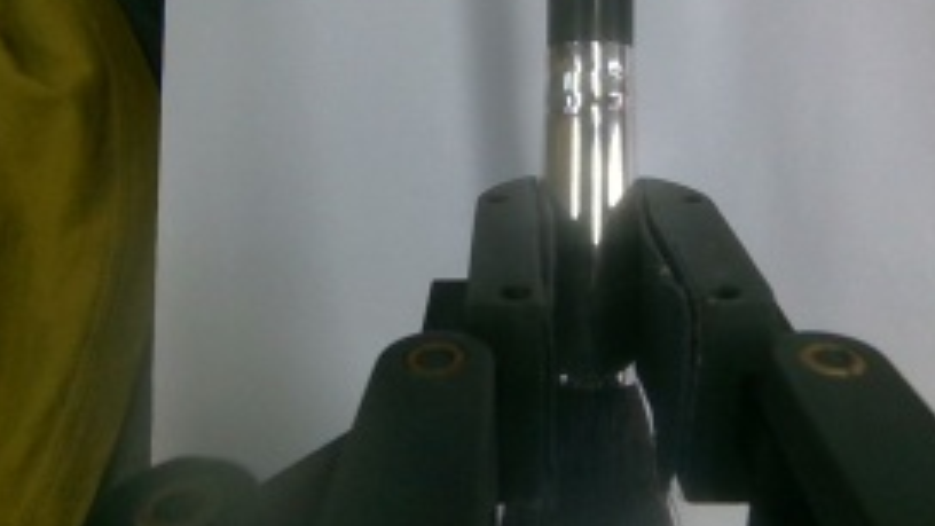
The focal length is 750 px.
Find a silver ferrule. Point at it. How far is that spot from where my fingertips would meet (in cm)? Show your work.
Where the fingertips would meet: at (581, 238), depth ≈ 11.2 cm
Silver ferrule: at (589, 97), depth ≈ 8.3 cm
Forward = object depth − fingertip depth = 8.3 − 11.2 = -2.9 cm
Right of the fingertips ≈ -0.1 cm
Down from the fingertips ≈ -1.7 cm
Distance = √(forward² + right² + down²) = √((-2.9)² + (-0.1)² + (-1.7)²) = 3.4 cm
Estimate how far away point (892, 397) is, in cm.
6.3
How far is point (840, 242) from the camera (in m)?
0.164
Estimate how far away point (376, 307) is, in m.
0.166
